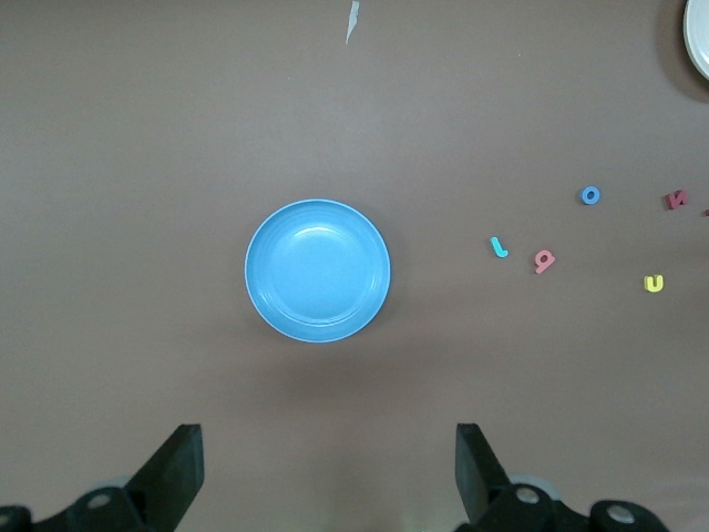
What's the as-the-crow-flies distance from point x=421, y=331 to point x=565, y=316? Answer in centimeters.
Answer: 21.4 cm
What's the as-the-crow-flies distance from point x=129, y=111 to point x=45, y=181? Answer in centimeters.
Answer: 14.9 cm
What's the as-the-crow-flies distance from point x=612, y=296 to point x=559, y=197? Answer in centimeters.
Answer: 16.8 cm
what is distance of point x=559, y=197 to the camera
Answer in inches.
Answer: 23.7 in
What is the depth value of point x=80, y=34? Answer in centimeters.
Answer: 55.0 cm
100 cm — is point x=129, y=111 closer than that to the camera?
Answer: yes
